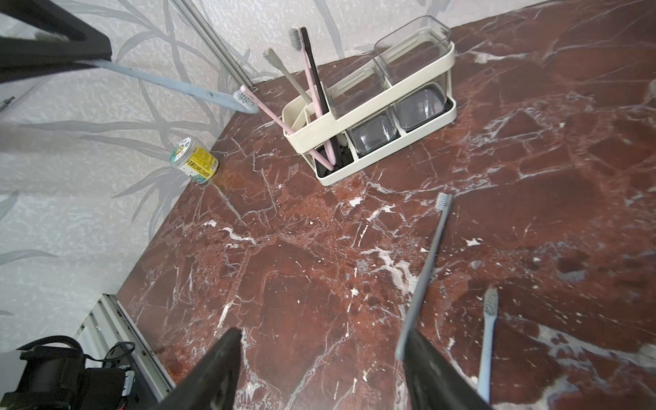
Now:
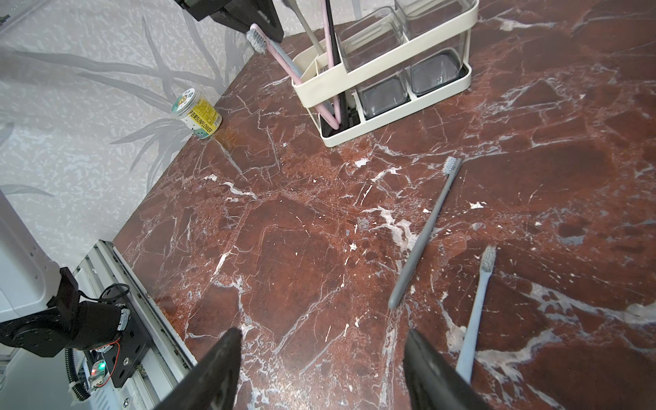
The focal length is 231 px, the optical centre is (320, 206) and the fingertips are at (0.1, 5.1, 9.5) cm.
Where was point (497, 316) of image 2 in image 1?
[508, 364]
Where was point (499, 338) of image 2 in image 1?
[512, 389]
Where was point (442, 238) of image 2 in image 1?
[442, 279]
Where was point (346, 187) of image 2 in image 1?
[342, 228]
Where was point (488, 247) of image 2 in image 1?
[489, 288]
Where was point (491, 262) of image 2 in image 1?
[493, 305]
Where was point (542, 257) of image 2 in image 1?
[545, 295]
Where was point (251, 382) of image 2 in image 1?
out of view
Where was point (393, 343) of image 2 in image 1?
[404, 399]
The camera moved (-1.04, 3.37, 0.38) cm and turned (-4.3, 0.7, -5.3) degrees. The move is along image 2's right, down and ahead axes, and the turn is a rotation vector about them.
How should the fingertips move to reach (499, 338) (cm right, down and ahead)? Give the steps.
In image 1: (512, 389)
Lens distortion: small
With the camera's turn undone = (512, 389) rotated by (4.3, -0.7, 5.3) degrees = (481, 376)
Disparity in y = 376 - 338 = 38 px
Pixels from centre = 376 - 206 = 170 px
Depth = (focal length * move down - pixels from centre * move ahead) / disparity = (231 * 3.37 - 170 * 0.38) / 38 = (778.47 - 64.6) / 38 = 713.87 / 38 = 18.8 cm
Right of the camera ~ 14.7 cm
Down from the camera ~ 10.1 cm
Offset = (right, down, depth) - fingertips = (14.7, 10.1, 18.8) - (0.1, 5.1, 9.5) = (14.6, 5.0, 9.3) cm
Would the fingertips close on that exact spot? no
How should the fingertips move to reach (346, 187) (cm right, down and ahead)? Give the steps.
In image 1: (342, 228)
Lens distortion: small, but non-square pixels can throw off triangulation
Depth ~ 34.0 cm
Right of the camera ~ 3.9 cm
Down from the camera ~ -2.6 cm
Offset = (right, down, depth) - fingertips = (3.9, -2.6, 34.0) - (0.1, 5.1, 9.5) = (3.8, -7.7, 24.5) cm
Would the fingertips close on that exact spot? no
